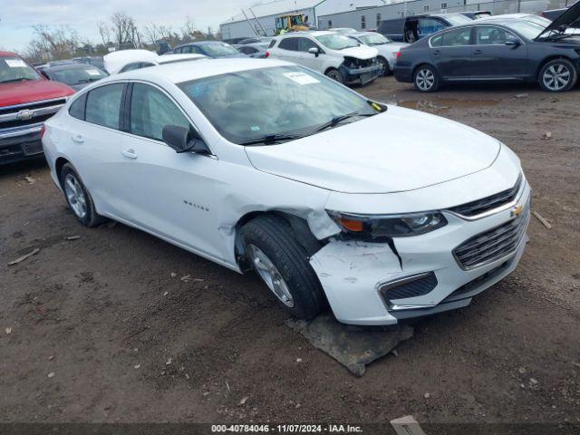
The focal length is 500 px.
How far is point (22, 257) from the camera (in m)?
5.129
